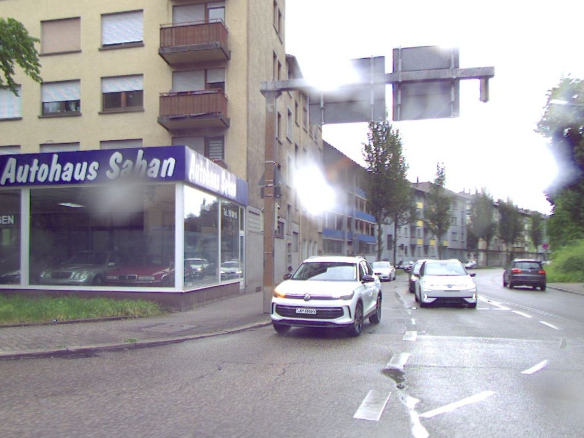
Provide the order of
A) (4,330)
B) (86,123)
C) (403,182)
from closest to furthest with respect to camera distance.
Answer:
(4,330) < (86,123) < (403,182)

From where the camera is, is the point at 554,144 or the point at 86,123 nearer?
the point at 86,123

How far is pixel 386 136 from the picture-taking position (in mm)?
56236

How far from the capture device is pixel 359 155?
186 ft

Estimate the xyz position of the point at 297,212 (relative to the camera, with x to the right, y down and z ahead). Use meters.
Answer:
(0.32, -0.42, 38.80)

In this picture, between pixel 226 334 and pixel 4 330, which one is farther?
pixel 226 334

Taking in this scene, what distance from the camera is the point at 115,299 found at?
13.2m

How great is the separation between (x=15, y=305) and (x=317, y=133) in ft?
124

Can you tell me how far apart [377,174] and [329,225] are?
6.70 m

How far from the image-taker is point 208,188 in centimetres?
1833

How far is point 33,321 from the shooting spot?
35.0 ft

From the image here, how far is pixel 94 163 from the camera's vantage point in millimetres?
15552

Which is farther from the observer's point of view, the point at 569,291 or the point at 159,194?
the point at 569,291

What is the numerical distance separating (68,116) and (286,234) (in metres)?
14.8

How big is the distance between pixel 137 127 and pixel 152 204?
11.1ft

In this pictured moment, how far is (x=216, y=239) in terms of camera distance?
19.3m

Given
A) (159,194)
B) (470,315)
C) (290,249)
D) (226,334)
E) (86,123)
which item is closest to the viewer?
(226,334)

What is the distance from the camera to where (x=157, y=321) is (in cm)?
1173

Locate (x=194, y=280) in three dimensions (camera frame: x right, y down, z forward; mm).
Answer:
(-2980, 1780, 16670)

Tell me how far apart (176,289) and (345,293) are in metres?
5.48

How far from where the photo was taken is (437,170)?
3272 inches

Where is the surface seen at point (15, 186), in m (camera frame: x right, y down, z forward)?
(-9.14, -1.07, 17.65)

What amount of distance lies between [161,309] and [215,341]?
4.89m
